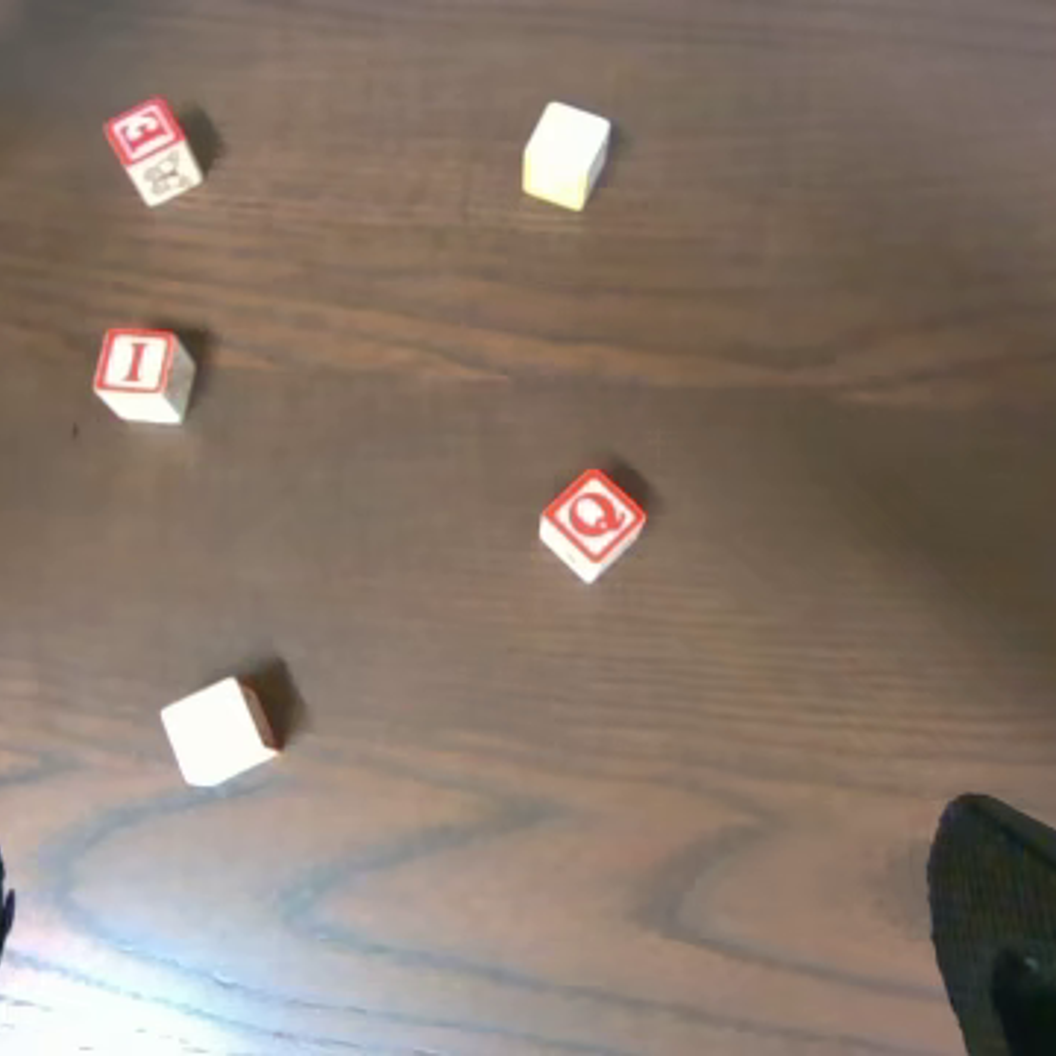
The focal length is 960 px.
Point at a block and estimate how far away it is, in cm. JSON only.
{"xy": [594, 517], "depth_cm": 37.3}
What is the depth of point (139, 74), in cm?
48.6
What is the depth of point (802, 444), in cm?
40.8
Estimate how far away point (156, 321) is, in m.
0.44
